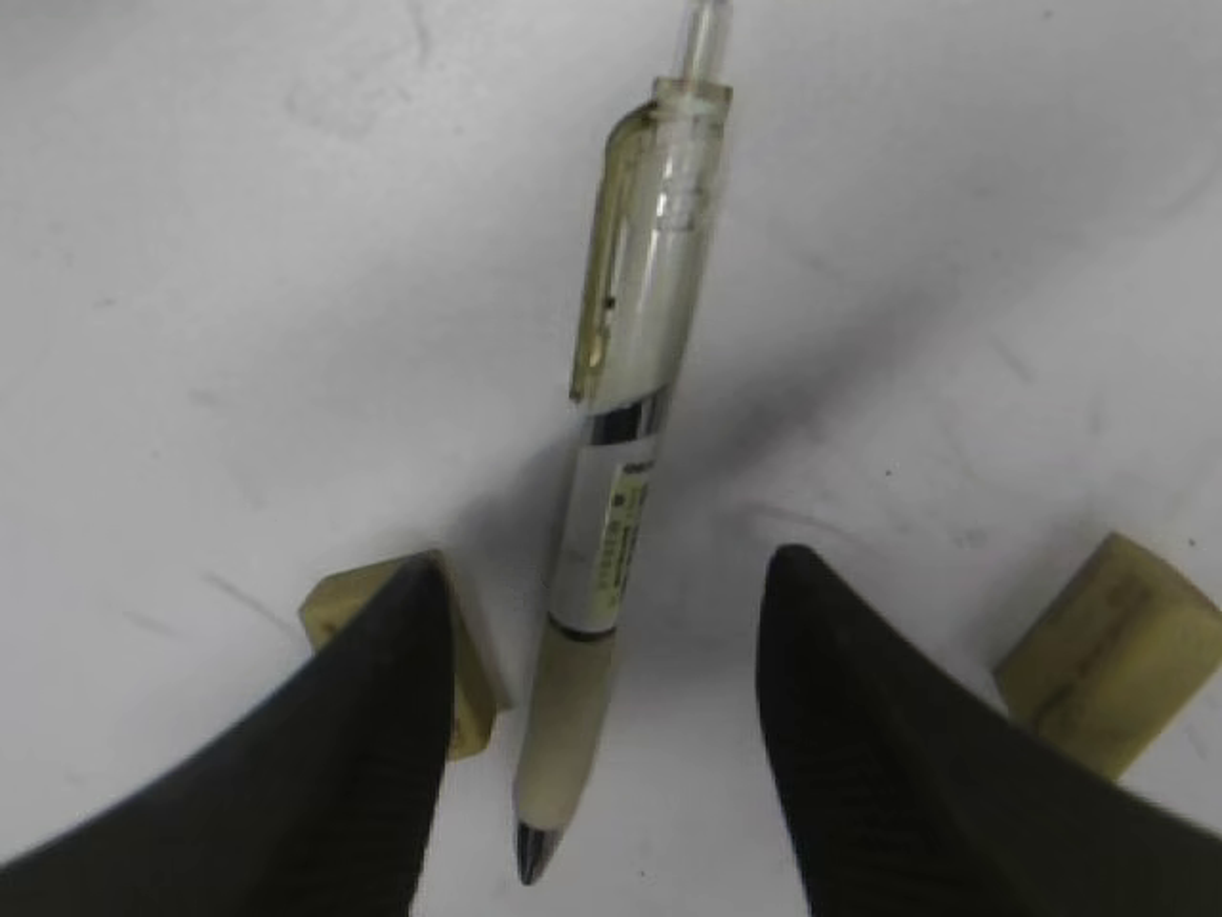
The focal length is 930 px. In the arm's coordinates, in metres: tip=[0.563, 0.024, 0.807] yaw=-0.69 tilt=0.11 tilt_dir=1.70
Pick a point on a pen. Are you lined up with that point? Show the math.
Pen: pixel (663, 151)
Going straight down, the gripper lands at: (616, 531)
Error right in the picture ≈ 0.006 m
Error up in the picture ≈ 0.056 m
Picture right, in the arm's axes = (cos(yaw), sin(yaw)) = (cos(-0.69), sin(-0.69)) = (0.771, -0.637)
Picture up, in the arm's axes = (-sin(yaw), cos(yaw)) = (0.637, 0.771)
Move = error right * picture right + error up * picture up = 0.006 * (0.771, -0.637) + 0.056 * (0.637, 0.771) = (0.040, 0.039) m
Goal = tip + move = (0.563, 0.024) + (0.040, 0.039) = (0.603, 0.063) m
Distance to move = sqrt(0.040^2 + 0.039^2) = 0.056 m
Lined up (within 0.02 m)? 0.056 >= 0.02, so no
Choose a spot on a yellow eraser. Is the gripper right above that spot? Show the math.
Yellow eraser: pixel (1127, 644)
Going straight down, the gripper lands at: (616, 531)
Error right in the picture ≈ 0.074 m
Error up in the picture ≈ -0.009 m
Picture right, in the arm's axes = (cos(yaw), sin(yaw)) = (cos(-0.69), sin(-0.69)) = (0.771, -0.637)
Picture up, in the arm's axes = (-sin(yaw), cos(yaw)) = (0.637, 0.771)
Move = error right * picture right + error up * picture up = 0.074 * (0.771, -0.637) + (-0.009) * (0.637, 0.771) = (0.051, -0.054) m
Goal = tip + move = (0.563, 0.024) + (0.051, -0.054) = (0.614, -0.030) m
Distance to move = sqrt(0.051^2 + (-0.054)^2) = 0.074 m
Lined up (within 0.02 m)? 0.074 >= 0.02, so no
